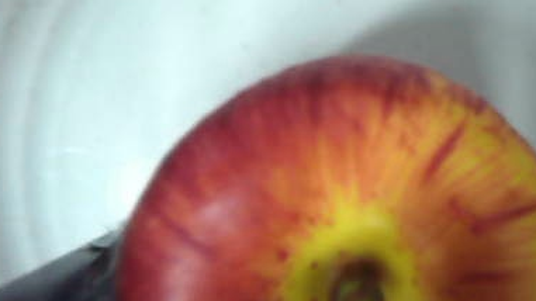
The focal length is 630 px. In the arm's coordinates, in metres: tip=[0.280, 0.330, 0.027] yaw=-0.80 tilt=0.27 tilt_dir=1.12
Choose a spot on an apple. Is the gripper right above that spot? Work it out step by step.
Apple: at (353, 258)
Where the gripper would land: (351, 244)
Offset right in the picture ≈ 0.005 m
Offset up in the picture ≈ 0.015 m (measured in the arm's xy plane; from this camera angle, the point appears below the landing spot)
Picture right, in the arm's axes = (cos(yaw), sin(yaw)) = (cos(-0.80), sin(-0.80)) = (0.697, -0.717)
Picture up, in the arm's axes = (-sin(yaw), cos(yaw)) = (0.717, 0.697)
Move = offset right × picture right + offset up × picture up = 0.005 × (0.697, -0.717) + 0.015 × (0.717, 0.697) = (0.014, 0.007) m
Target = tip + move = (0.280, 0.330) + (0.014, 0.007) = (0.294, 0.337) m
Distance to move = √(0.014² + 0.007²) = 0.016 m
Lined up (within 0.02 m)? 0.016 < 0.02, so yes
